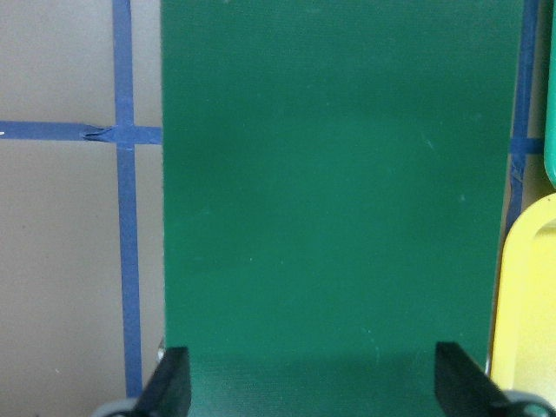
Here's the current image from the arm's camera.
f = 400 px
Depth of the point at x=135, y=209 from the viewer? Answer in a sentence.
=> I'd estimate 23.4 centimeters.
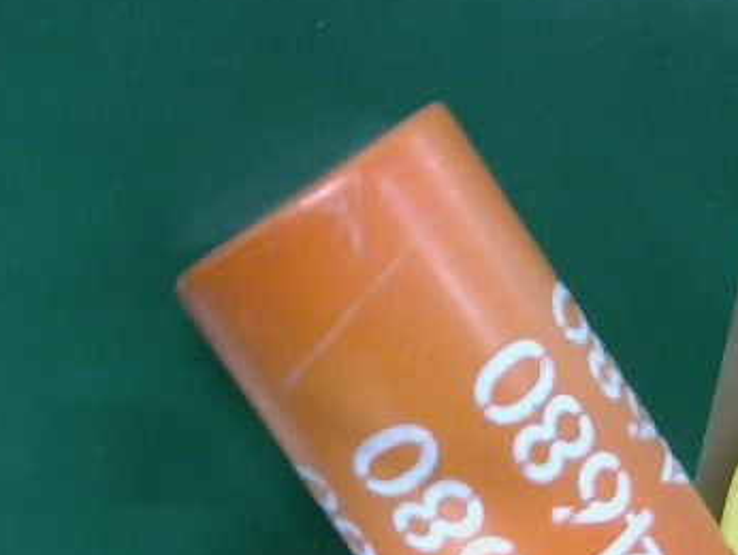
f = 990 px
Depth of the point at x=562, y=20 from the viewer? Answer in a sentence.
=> I'd estimate 15.9 centimeters.
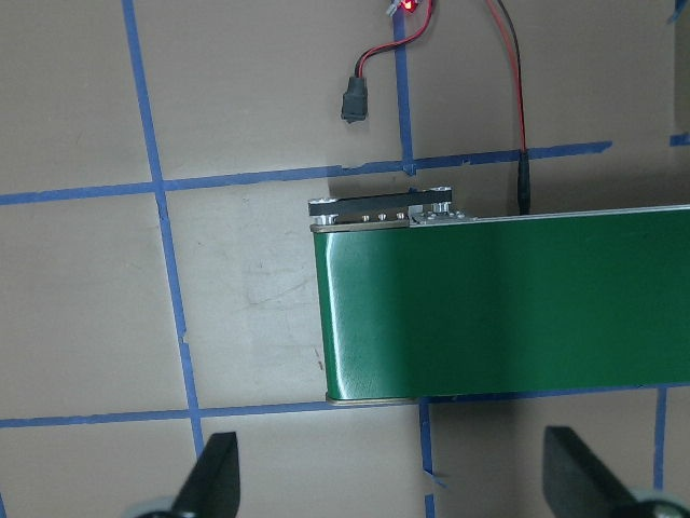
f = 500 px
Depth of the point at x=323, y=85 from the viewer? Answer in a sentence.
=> I'd estimate 45.4 centimeters.
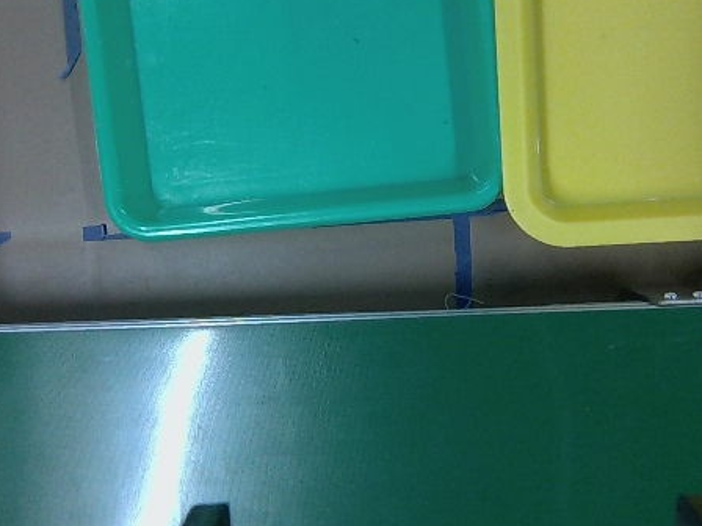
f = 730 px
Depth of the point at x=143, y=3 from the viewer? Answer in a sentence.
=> I'd estimate 46.8 centimeters.
